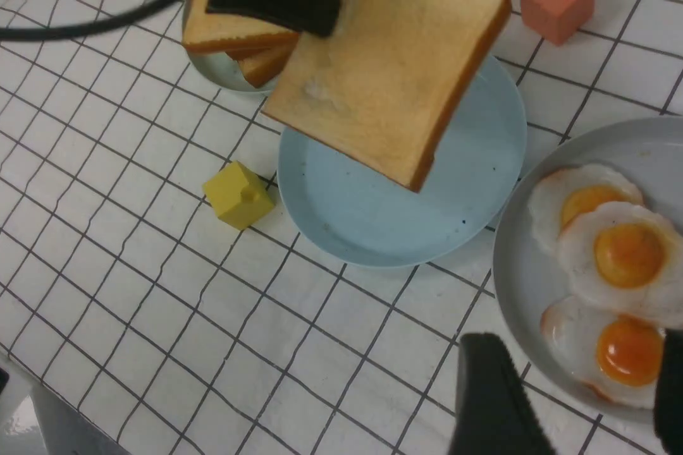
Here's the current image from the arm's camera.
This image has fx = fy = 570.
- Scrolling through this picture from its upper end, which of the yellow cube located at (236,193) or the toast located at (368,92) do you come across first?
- The toast
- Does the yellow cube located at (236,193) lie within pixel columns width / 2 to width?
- No
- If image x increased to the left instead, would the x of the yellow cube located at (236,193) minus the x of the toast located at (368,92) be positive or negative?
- Positive
